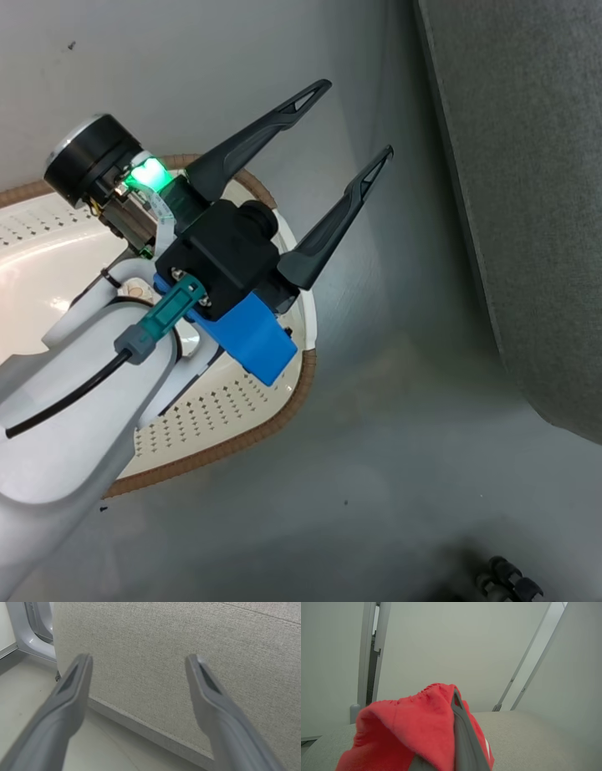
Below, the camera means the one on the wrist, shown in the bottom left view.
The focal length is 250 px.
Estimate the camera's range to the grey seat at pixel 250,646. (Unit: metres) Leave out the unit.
0.252
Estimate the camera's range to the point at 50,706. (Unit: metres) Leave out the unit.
0.080
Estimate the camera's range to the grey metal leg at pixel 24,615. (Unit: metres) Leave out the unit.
0.586
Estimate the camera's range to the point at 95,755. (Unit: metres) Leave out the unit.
0.495
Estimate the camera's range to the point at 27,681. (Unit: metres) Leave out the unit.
0.621
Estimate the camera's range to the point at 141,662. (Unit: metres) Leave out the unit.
0.326
